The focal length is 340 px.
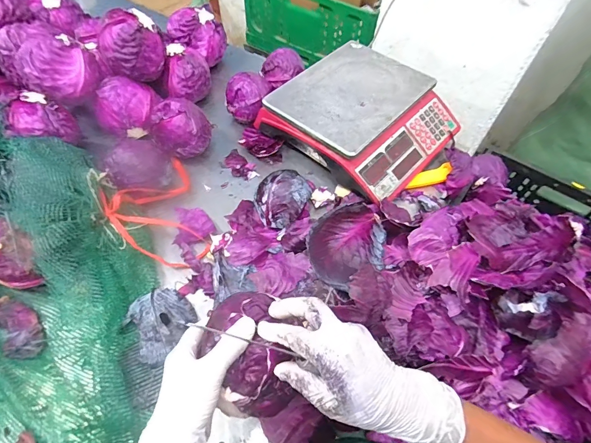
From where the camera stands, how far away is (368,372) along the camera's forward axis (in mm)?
271

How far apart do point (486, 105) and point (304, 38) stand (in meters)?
0.738

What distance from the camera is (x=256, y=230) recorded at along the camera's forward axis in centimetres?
60.1

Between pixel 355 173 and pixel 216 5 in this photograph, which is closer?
pixel 355 173

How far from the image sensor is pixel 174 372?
1.009 feet

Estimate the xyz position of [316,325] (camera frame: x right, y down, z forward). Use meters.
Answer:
(0.018, 0.089, 0.293)

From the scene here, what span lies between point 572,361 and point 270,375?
45.2 cm

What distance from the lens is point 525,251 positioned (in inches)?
20.18

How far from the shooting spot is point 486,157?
0.753 meters

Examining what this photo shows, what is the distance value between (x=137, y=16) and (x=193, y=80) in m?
0.151

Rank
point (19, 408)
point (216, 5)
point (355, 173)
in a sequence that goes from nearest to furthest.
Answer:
point (19, 408) → point (355, 173) → point (216, 5)

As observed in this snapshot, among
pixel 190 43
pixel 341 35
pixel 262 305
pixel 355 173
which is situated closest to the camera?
pixel 262 305

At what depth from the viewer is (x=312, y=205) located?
2.118 feet

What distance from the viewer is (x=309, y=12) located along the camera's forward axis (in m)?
1.296

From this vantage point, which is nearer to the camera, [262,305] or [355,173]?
[262,305]

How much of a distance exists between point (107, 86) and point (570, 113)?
50.23 inches

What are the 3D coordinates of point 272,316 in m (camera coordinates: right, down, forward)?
(-0.022, 0.090, 0.324)

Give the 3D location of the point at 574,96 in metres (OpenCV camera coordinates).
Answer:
(0.852, -0.382, 1.046)

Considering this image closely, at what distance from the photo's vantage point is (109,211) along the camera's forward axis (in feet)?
1.777

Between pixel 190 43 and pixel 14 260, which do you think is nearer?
pixel 14 260

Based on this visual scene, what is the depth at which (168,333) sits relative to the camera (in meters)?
0.482

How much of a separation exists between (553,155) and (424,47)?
57.8 centimetres

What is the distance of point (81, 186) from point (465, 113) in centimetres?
116.9
